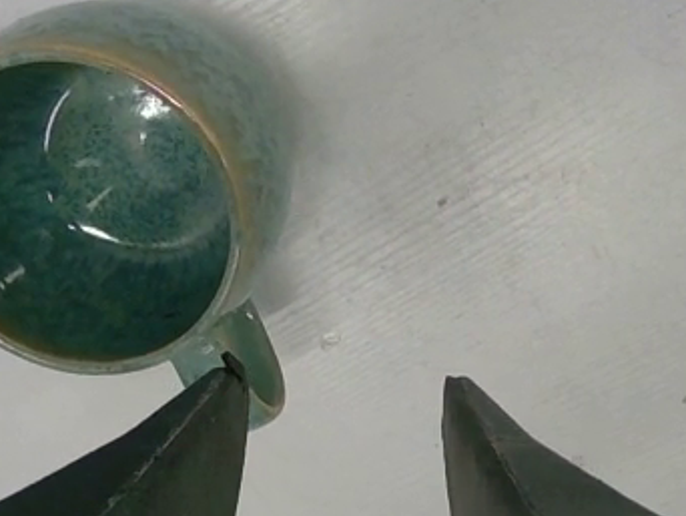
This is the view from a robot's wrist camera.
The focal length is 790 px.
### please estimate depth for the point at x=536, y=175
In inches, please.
about 11.4 inches

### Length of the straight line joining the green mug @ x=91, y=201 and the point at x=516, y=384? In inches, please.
about 7.1 inches

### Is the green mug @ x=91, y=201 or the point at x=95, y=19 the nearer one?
the point at x=95, y=19

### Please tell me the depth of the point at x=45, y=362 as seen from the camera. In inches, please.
about 8.9 inches

